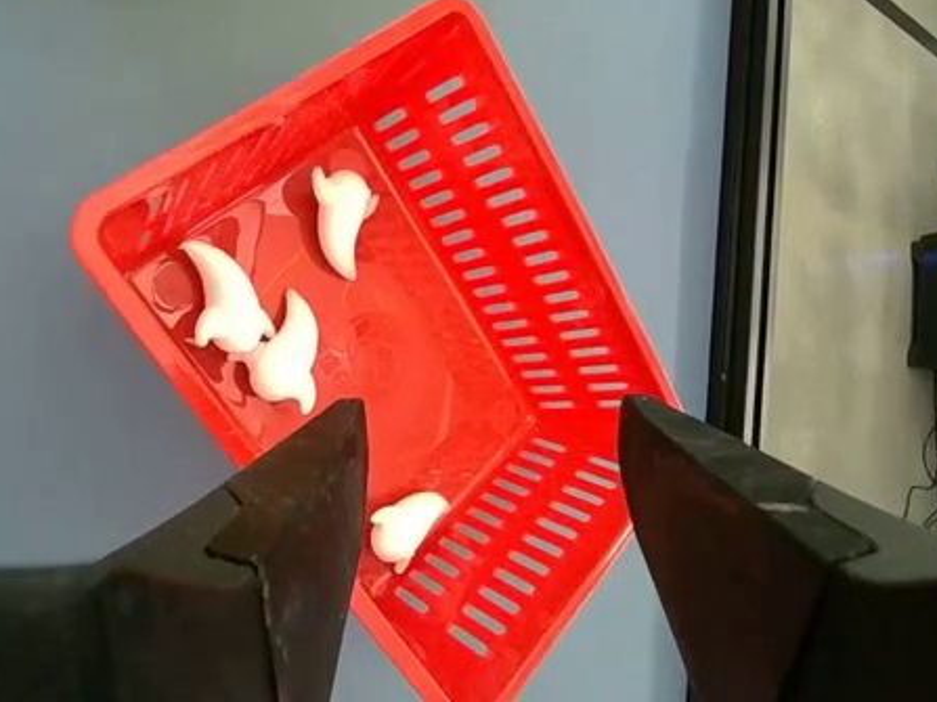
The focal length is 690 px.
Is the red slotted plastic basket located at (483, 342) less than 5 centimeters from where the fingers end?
No.

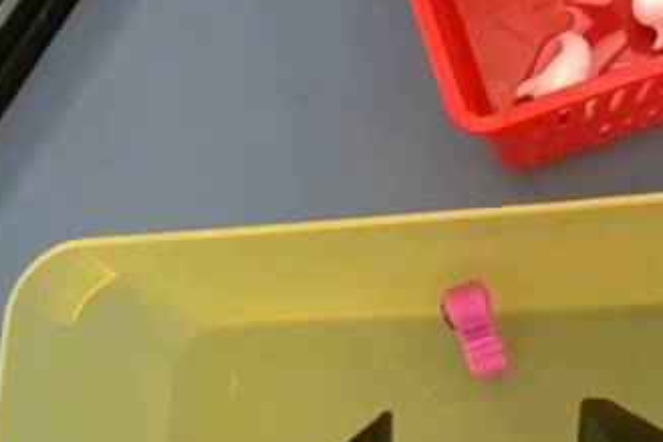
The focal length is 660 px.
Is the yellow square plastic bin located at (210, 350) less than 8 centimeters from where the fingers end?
No.

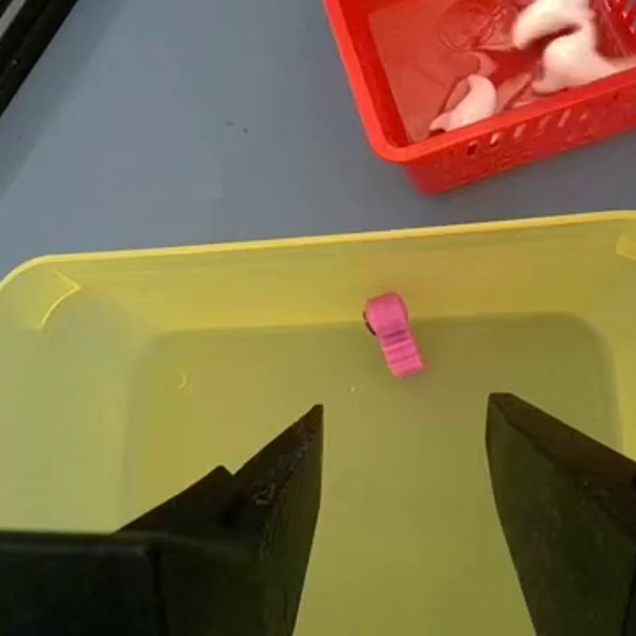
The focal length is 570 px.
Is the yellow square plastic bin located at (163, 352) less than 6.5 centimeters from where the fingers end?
No.

